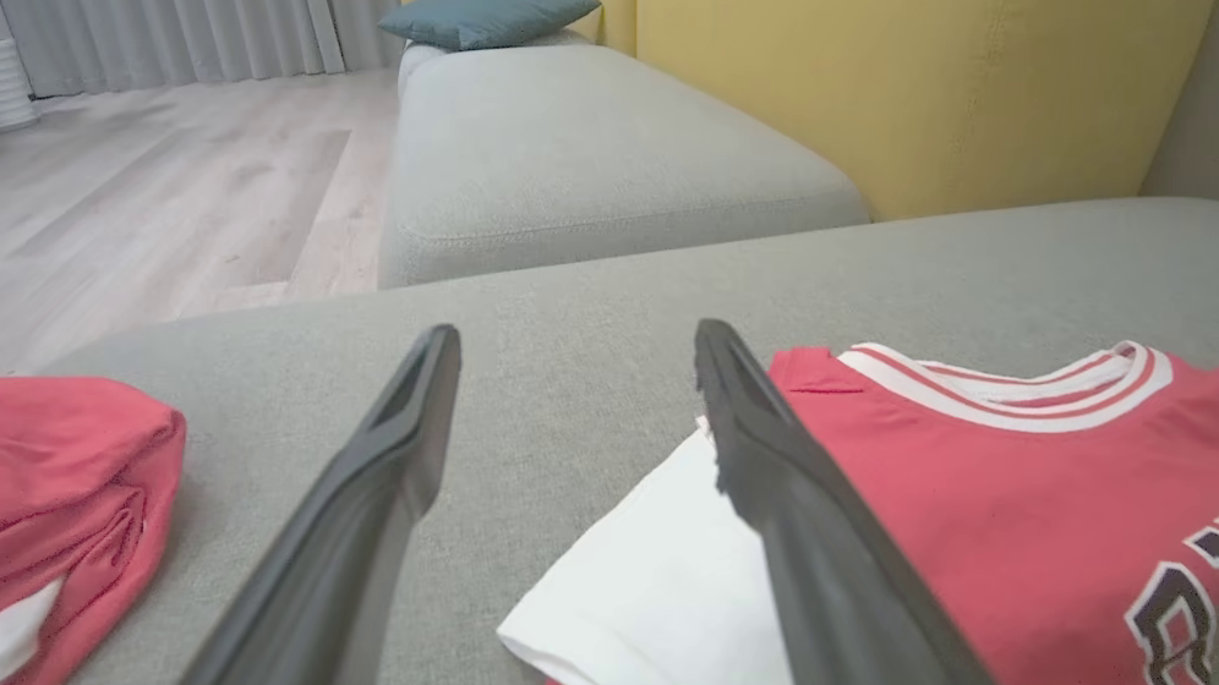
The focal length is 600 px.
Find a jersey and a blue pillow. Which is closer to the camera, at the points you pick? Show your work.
Jersey: pixel (1013, 507), depth ≈ 19.2 cm
Blue pillow: pixel (490, 11), depth ≈ 159.3 cm
Comparison: 19.2 < 159.3
Closer to the camera: jersey
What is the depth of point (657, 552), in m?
0.202
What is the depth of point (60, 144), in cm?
226.1
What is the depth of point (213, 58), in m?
3.265
